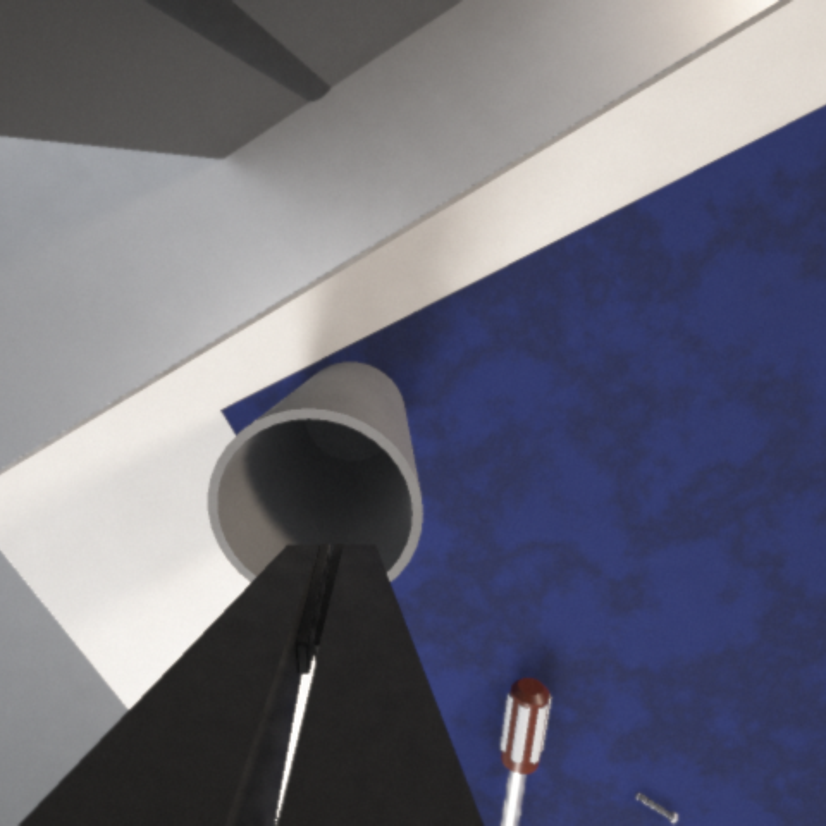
<question>how far left or right do the fingers have to go to be in line with the cup</question>
<answer>left 18 mm</answer>
<question>Compute the distance along the gripper's forward axis from the finger tips to the bolt.
1. 80 mm 2. 138 mm</question>
<answer>2</answer>
<question>The bolt sideways from the fingers: how far?
1. right 142 mm 2. left 142 mm</question>
<answer>1</answer>
